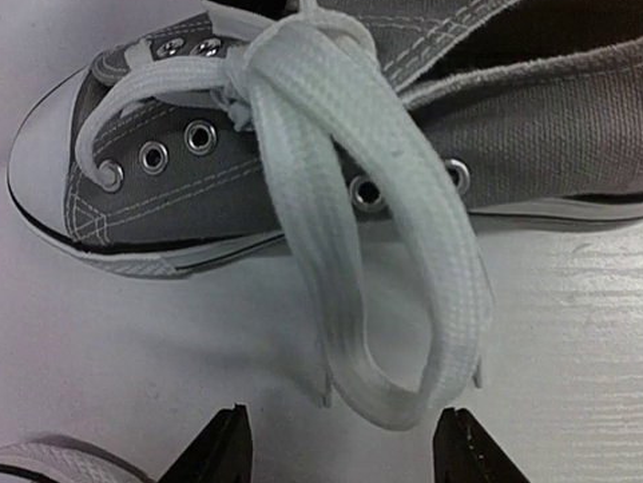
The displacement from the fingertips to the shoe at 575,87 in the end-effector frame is 43 millimeters to the right, 72 millimeters up and 17 millimeters forward.
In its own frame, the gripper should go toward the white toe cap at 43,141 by 108 millimeters to the left and 46 millimeters up.
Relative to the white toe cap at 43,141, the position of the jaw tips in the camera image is lower.
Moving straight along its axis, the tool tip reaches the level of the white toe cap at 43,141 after 68 millimeters.
